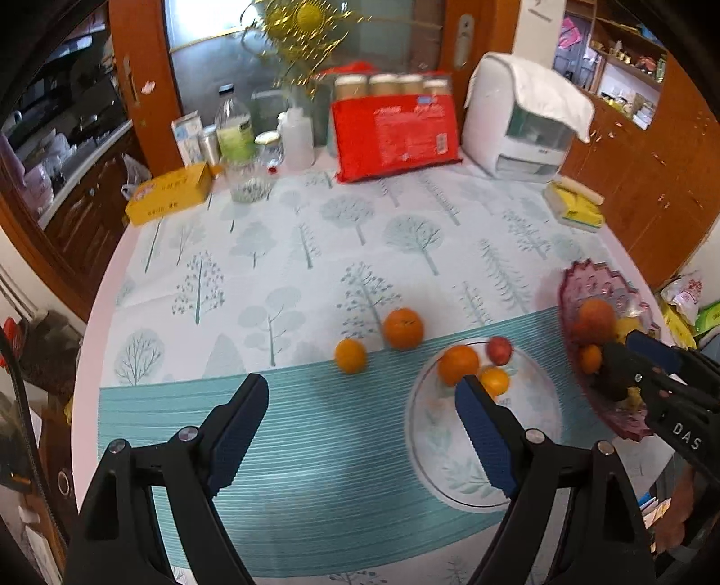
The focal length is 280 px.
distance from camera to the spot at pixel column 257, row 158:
0.40 meters.
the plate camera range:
0.23 meters.
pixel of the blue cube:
Blue cube not found.
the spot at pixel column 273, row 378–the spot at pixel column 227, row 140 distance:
0.45 meters.
